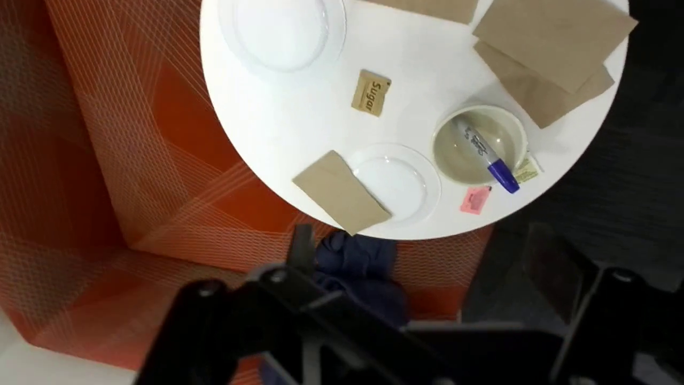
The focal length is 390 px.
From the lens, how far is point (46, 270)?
3.423 feet

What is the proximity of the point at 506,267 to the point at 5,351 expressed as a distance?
1.69 metres

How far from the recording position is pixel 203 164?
1057 millimetres

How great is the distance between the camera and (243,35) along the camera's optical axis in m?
0.58

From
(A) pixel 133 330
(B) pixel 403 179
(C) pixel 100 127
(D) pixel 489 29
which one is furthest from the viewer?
(A) pixel 133 330

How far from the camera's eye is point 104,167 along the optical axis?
1.13 metres

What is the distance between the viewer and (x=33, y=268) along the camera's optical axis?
3.297 ft

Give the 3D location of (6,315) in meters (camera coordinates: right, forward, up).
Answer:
(-0.890, 1.031, -0.321)

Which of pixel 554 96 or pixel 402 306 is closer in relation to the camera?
pixel 554 96

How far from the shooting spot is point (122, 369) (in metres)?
1.13

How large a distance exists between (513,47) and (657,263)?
1.42m

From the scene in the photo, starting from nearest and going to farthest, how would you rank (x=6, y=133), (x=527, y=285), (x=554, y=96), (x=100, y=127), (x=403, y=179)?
1. (x=554, y=96)
2. (x=403, y=179)
3. (x=6, y=133)
4. (x=100, y=127)
5. (x=527, y=285)

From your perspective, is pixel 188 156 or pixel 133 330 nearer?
pixel 188 156

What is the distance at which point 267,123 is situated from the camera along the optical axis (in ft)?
2.17

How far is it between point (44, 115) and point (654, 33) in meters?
1.59

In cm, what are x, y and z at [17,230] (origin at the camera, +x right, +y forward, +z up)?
(-78.4, 93.9, -8.9)

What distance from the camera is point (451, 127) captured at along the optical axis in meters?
0.59

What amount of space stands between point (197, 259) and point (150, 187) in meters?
0.29

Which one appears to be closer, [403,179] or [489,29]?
[489,29]

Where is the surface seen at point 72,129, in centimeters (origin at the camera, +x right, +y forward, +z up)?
(-70.8, 102.1, 16.6)

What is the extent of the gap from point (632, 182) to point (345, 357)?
1572 millimetres

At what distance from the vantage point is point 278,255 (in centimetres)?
120.3

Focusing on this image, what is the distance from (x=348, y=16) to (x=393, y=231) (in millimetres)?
385
